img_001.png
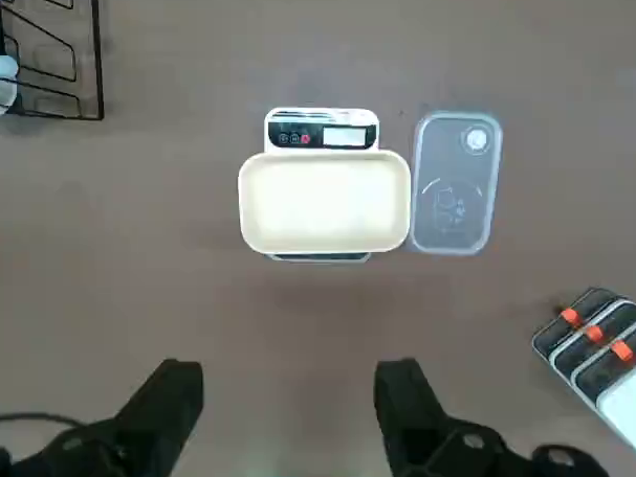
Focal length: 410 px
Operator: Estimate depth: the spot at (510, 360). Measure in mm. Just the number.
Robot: 610
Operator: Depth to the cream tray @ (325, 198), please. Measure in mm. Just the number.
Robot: 519
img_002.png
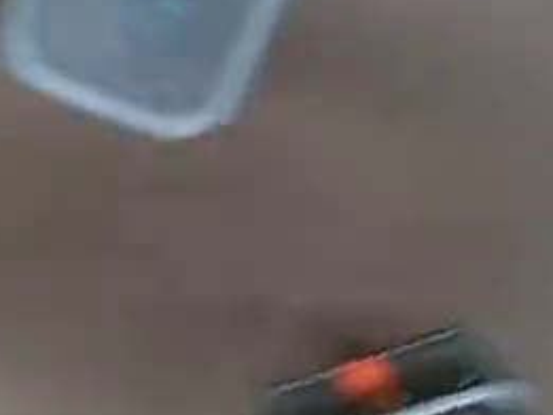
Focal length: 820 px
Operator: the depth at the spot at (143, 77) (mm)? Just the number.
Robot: 389
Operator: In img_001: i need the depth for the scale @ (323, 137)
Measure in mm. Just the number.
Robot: 528
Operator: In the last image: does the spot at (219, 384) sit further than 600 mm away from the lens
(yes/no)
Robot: No
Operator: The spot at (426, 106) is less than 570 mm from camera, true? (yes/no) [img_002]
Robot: Yes
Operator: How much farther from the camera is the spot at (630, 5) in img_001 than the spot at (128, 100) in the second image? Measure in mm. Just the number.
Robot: 109
